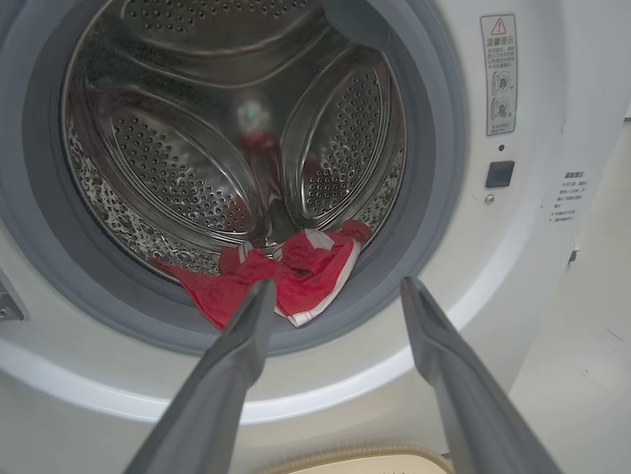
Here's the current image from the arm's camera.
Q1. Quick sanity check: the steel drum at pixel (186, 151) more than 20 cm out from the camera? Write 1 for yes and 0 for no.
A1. 1

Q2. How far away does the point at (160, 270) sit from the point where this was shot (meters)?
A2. 0.327

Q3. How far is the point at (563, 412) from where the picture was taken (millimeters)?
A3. 526

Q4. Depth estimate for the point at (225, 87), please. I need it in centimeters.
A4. 45.9

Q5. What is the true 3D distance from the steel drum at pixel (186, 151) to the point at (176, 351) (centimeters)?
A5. 32.5

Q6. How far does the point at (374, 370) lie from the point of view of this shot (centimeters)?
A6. 33.3

